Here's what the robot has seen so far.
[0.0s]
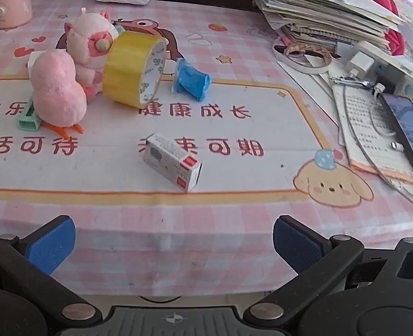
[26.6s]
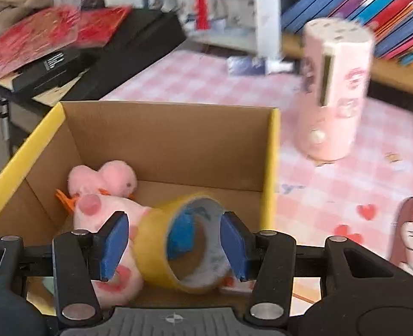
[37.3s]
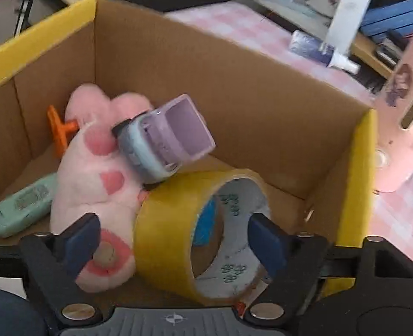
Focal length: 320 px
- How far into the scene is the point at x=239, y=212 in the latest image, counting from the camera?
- 0.224 meters.
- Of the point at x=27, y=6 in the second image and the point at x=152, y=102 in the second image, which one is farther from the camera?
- The point at x=27, y=6 in the second image.
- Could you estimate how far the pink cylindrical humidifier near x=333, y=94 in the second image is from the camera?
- 0.323 meters.
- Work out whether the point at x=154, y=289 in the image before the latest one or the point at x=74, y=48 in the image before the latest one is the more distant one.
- The point at x=74, y=48 in the image before the latest one.
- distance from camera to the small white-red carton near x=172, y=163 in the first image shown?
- 0.279 meters.
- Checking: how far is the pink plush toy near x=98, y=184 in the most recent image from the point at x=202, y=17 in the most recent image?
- 0.399 meters.
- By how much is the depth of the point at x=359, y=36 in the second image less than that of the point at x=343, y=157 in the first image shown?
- 0.069 meters.
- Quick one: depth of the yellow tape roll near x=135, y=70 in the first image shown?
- 0.303 meters.
